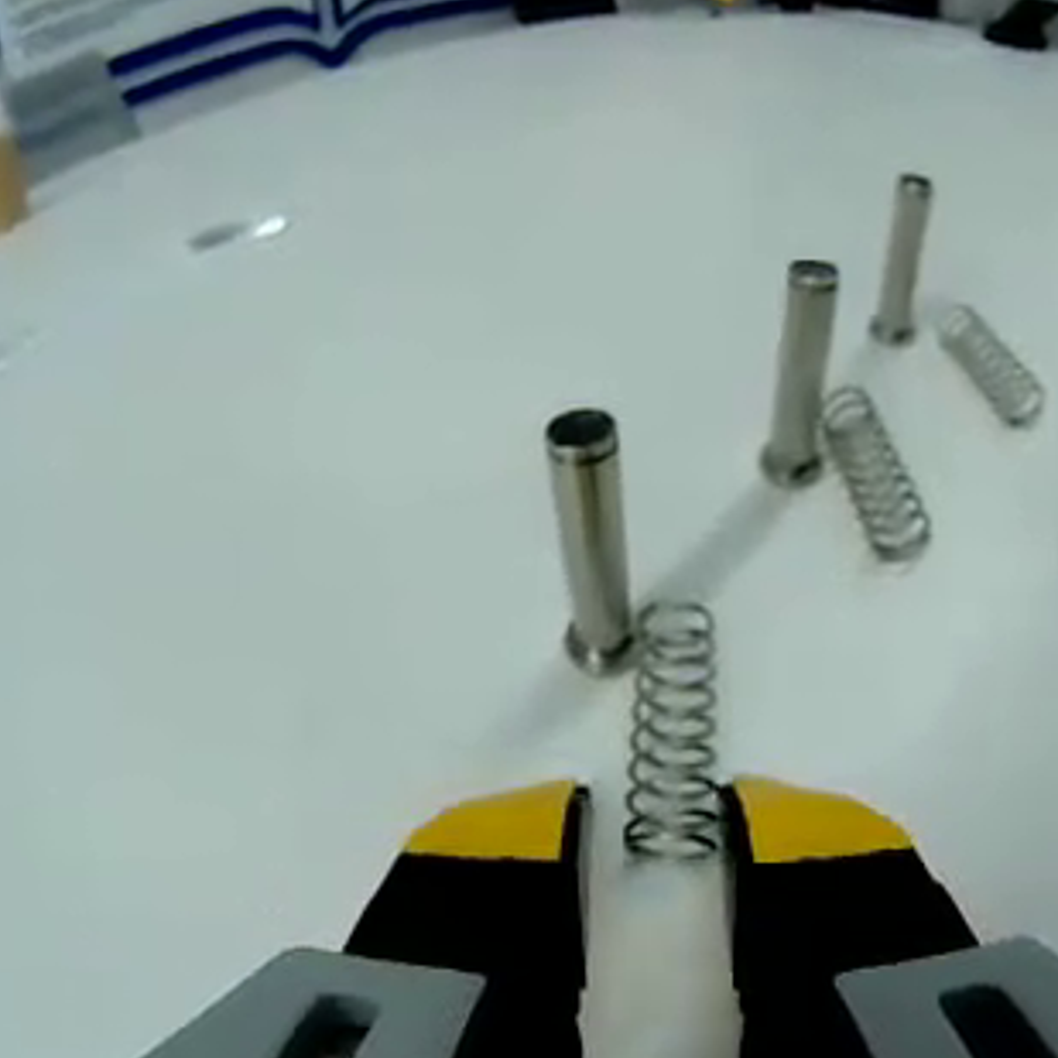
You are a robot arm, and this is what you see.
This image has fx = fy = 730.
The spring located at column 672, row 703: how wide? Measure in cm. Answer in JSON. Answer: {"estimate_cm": 1.6}
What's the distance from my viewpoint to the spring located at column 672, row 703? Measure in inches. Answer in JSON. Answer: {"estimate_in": 5.4}
